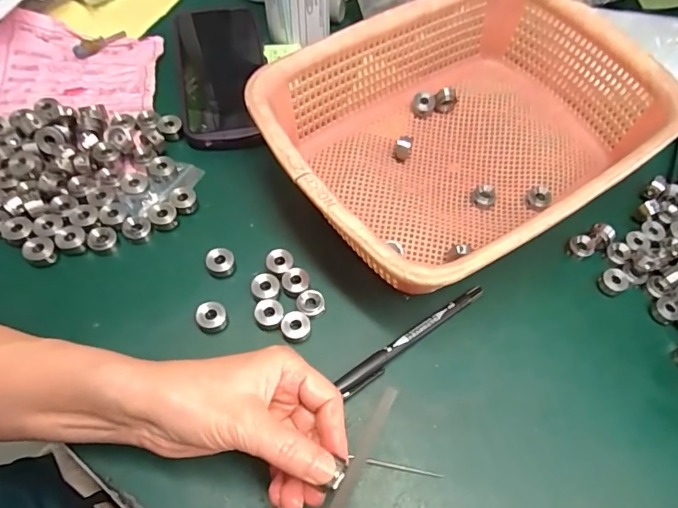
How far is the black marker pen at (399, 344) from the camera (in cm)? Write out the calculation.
Edges: (339, 392), (479, 286)
Real span across the line of sight ~ 12.3 cm
Span in pixels = sqrt((479 - 339)**2 + (392 - 286)**2) = 176 px
Focal length ~ 450 px
Depth = focal length * real span / span in pixels = 450 * 12.3 / 176 = 31.4 cm
